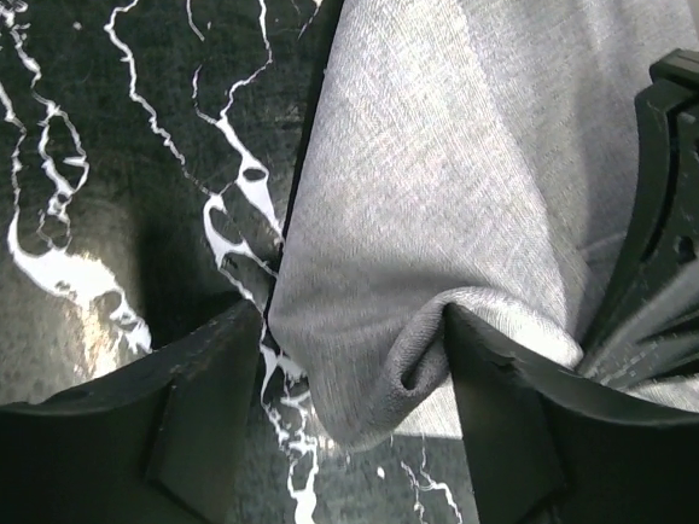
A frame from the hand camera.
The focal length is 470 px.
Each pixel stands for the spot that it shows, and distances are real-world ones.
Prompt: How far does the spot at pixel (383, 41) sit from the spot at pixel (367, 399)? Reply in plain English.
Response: Around 0.116 m.

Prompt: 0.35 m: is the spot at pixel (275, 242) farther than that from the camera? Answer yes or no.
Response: no

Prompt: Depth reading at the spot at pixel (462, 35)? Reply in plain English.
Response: Maybe 0.169 m.

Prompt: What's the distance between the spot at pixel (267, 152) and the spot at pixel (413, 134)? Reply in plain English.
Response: Looks like 0.051 m.

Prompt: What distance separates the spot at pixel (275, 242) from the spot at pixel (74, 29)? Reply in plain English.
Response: approx 0.087 m

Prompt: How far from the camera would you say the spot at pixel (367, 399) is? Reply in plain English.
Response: It's roughly 0.148 m from the lens.

